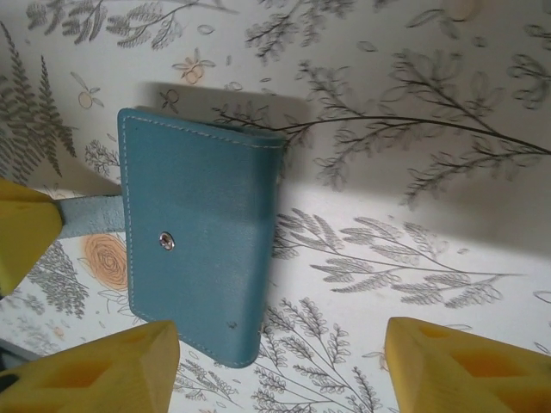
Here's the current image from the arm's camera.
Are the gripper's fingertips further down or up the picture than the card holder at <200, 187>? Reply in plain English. The gripper's fingertips are further down in the picture.
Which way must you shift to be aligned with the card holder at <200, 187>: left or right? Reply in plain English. Relative to my fingers, the card holder at <200, 187> is on my left.
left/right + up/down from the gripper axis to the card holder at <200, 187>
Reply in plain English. Aligning the claw with the card holder at <200, 187> in the tool frame takes 0.031 m to the left and 0.024 m up.
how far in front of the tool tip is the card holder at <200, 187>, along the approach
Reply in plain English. In the pointing direction, the distance still to close between the jaws and the card holder at <200, 187> is 0.050 m.
